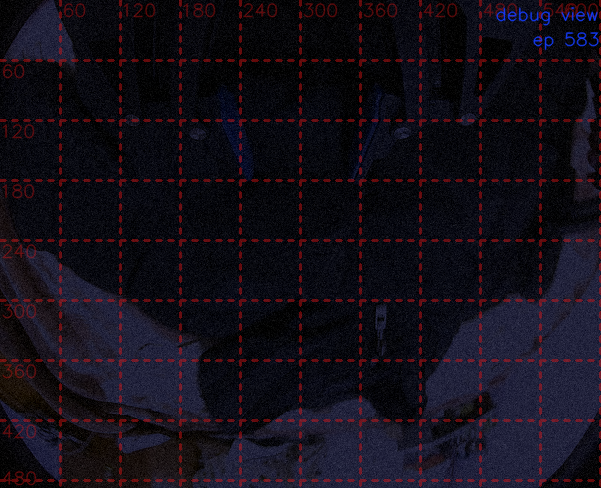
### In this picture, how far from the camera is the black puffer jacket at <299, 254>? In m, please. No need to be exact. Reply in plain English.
The black puffer jacket at <299, 254> sits about 0.13 metres away.

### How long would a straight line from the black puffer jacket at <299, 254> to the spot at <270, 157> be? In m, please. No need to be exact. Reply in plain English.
It's about 0.05 metres.

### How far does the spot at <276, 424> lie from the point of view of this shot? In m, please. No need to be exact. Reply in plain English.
Depth: 0.55 metres.

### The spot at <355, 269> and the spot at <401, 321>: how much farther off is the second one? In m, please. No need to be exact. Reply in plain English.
I'd say 0.04 metres.

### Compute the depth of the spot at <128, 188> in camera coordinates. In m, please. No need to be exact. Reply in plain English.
Roughly 0.11 metres from the viewpoint.

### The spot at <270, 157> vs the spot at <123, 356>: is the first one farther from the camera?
No

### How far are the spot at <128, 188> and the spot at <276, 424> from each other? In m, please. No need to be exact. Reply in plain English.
Roughly 0.76 metres in a straight line.

